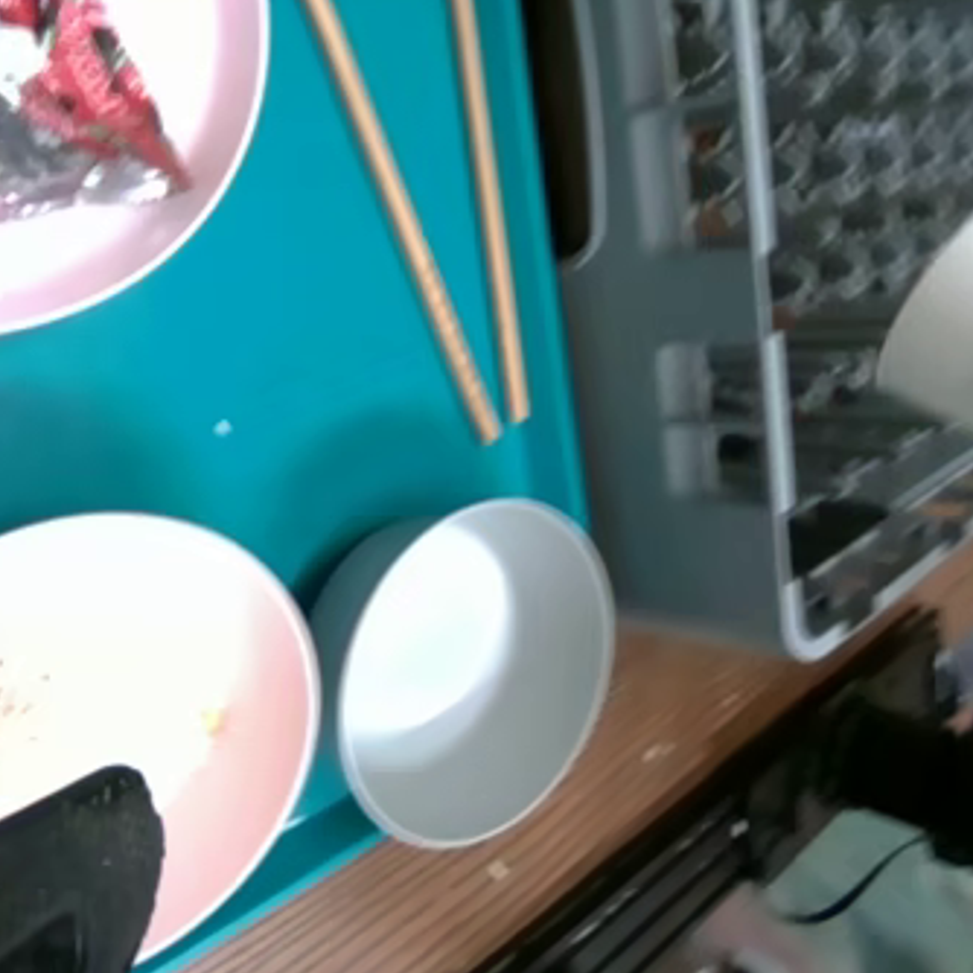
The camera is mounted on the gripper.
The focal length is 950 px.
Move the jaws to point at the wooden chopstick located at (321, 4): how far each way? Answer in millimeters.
You'd go 92 mm to the left and 78 mm up.
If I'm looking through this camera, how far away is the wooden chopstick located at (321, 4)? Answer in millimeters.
Roughly 300 mm from the viewpoint.
